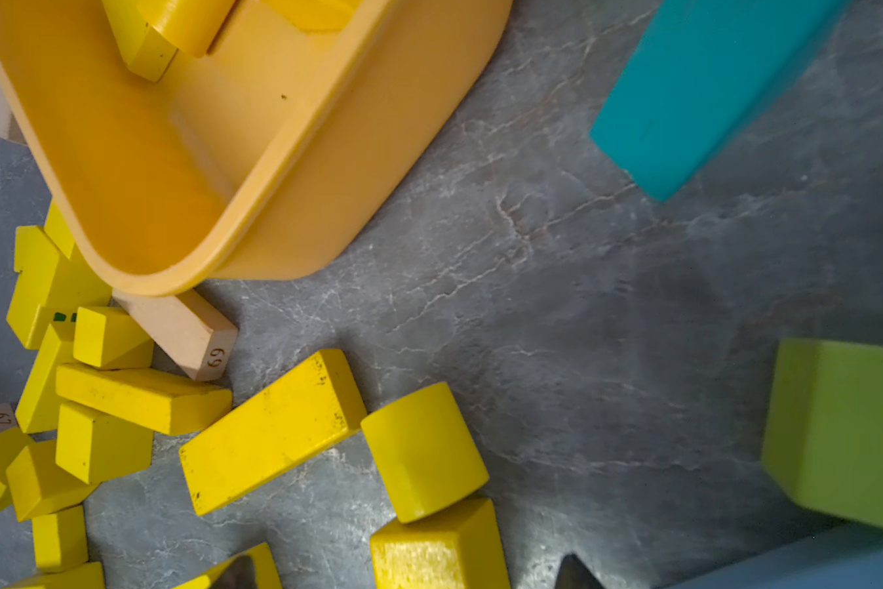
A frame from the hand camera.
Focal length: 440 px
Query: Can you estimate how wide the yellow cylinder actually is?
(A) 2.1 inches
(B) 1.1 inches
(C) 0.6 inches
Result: B
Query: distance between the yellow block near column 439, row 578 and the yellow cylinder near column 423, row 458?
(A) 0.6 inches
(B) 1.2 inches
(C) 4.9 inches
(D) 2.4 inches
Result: B
